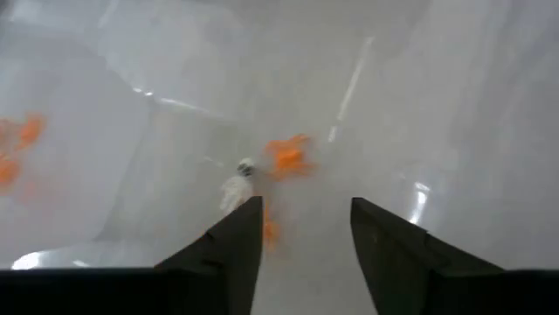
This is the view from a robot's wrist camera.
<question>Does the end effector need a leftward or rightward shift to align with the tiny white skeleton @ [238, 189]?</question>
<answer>Left.</answer>
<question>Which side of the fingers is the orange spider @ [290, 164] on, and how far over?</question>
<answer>Left 0.5 cm.</answer>
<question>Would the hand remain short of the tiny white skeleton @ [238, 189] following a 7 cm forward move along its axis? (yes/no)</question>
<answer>No.</answer>
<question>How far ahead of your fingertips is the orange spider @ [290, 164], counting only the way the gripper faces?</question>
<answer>About 6.2 cm.</answer>
